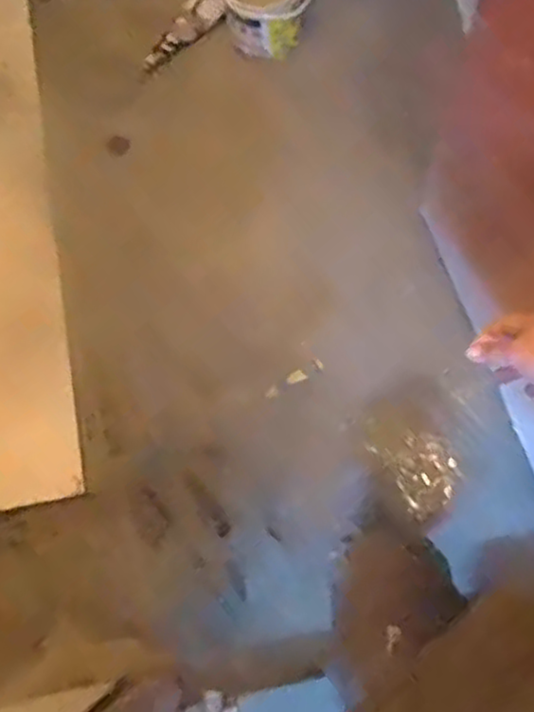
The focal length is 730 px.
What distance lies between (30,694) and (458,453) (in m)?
0.882

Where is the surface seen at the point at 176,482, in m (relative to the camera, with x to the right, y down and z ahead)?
(-0.173, 0.242, 1.445)

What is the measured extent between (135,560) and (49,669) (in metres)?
0.228

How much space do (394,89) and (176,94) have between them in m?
0.481

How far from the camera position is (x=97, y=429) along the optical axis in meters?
1.467

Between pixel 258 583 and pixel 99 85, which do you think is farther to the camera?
pixel 99 85

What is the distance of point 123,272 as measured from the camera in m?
1.559

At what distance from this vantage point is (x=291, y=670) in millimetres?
1365

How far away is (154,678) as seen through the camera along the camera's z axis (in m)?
1.330

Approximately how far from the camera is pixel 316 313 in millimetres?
1523

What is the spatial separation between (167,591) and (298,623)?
250 mm

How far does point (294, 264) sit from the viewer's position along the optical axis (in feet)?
5.044

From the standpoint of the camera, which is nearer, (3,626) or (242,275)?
(3,626)

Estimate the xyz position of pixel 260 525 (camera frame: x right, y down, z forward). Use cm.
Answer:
(-1.0, 32.4, 144.1)

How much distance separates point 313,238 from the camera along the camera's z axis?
1.529 metres

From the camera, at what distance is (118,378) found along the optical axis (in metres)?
1.502

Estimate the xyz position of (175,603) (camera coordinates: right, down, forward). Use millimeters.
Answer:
(-165, 448, 1379)

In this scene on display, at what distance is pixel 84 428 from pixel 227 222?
1.705ft

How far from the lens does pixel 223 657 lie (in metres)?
1.364

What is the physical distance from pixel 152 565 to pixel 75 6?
118.8 cm
